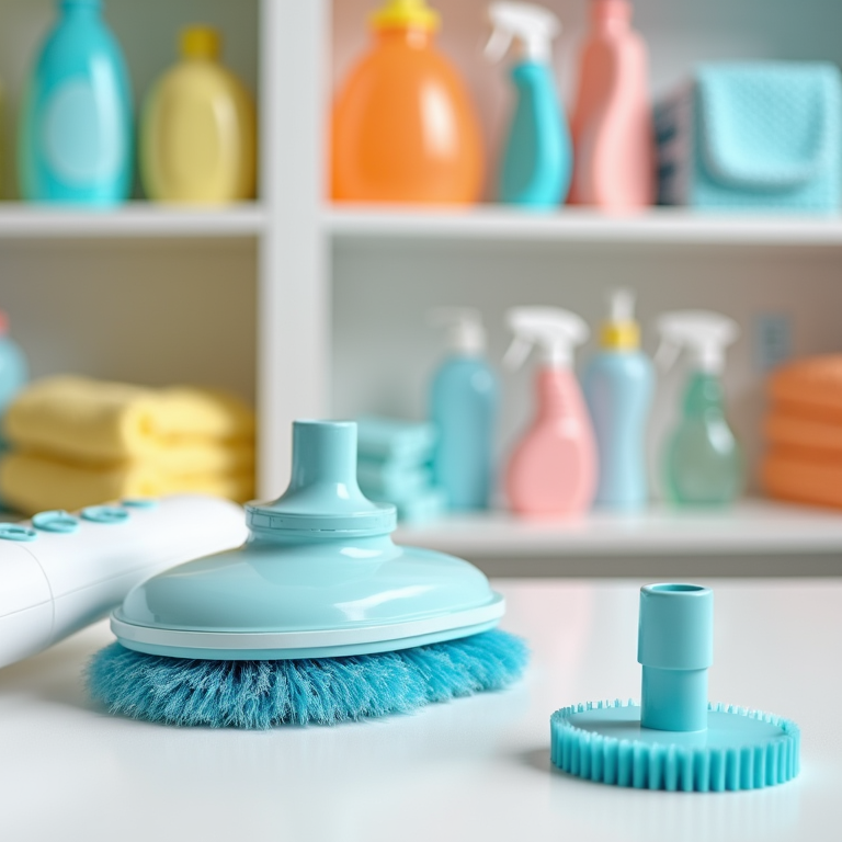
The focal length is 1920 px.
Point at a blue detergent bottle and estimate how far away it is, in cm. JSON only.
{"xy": [619, 407], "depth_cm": 198.5}
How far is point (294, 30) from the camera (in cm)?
186.7
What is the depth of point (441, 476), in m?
1.984
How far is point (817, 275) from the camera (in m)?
2.139
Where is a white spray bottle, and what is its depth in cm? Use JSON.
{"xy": [556, 421], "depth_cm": 193.3}
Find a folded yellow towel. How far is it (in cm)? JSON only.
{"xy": [98, 485], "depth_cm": 182.6}
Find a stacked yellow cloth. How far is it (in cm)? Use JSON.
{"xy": [121, 445], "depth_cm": 179.8}
